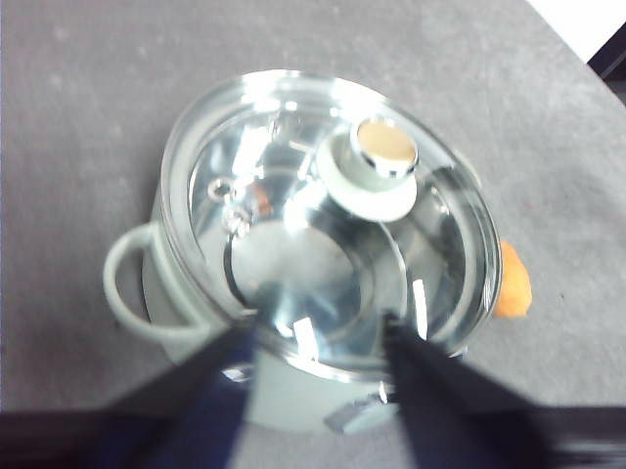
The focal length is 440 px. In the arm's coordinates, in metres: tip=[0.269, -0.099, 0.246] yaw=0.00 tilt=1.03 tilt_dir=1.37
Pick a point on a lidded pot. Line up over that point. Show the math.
Lidded pot: at (293, 391)
Where the gripper would land: (212, 468)
Gap right in the image ≈ 0.029 m
Gap up in the image ≈ 0.024 m
Image right, in the arm's axes = (cos(yaw), sin(yaw)) = (cos(0.00), sin(0.00)) = (1.000, 0.000)
Image up, in the arm's axes = (-sin(yaw), cos(yaw)) = (0.000, 1.000)
Move = gap right * image right + gap up * image up = 0.029 * (1.000, 0.000) + 0.024 * (0.000, 1.000) = (0.029, 0.024) m
Goal = tip + move = (0.269, -0.099) + (0.029, 0.024) = (0.298, -0.075) m
Length of the move = sqrt(0.029^2 + 0.024^2) = 0.038 m
Lined up to begin with (within 0.02 m)? 0.038 >= 0.02, so no
